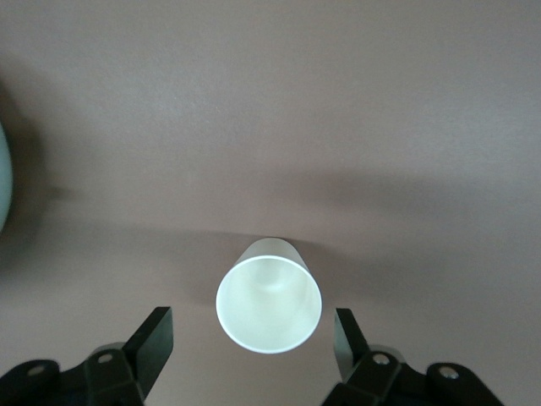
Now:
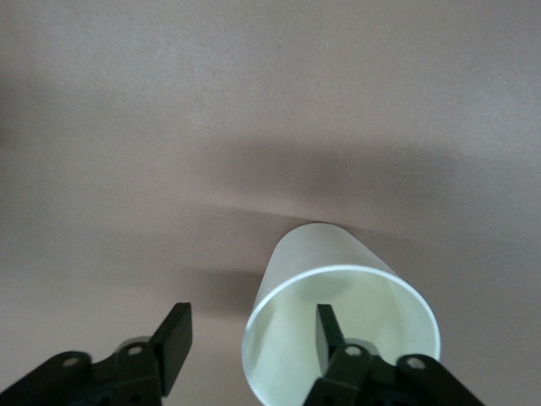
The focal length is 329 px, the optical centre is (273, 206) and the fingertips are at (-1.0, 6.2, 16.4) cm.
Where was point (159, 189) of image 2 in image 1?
[167, 222]
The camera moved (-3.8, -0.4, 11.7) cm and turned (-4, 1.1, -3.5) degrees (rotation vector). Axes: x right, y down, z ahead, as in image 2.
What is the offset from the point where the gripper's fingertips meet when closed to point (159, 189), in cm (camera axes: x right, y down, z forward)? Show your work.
Same point in image 1: (167, 222)
Lens distortion: small
Corrected for the turn = (167, 222) rotated by (4, -1.1, 3.5) degrees = (160, 192)
Parallax in y = 192 - 189 = 3 px, too small to triangulate
Estimated depth ~ 19.4 cm
Right of the camera = (x - centre x) * depth / focal length = (159 - 273) * 19.4 / 329 = -6.7 cm
Down from the camera = (y - centre y) * depth / focal length = (189 - 206) * 19.4 / 329 = -1.0 cm
From the fingertips = (right, down, depth) - fingertips = (-6.7, -1.0, 19.4) - (-1.0, 6.2, 16.4) = (-5.7, -7.2, 3.0) cm
Between the fingers? no
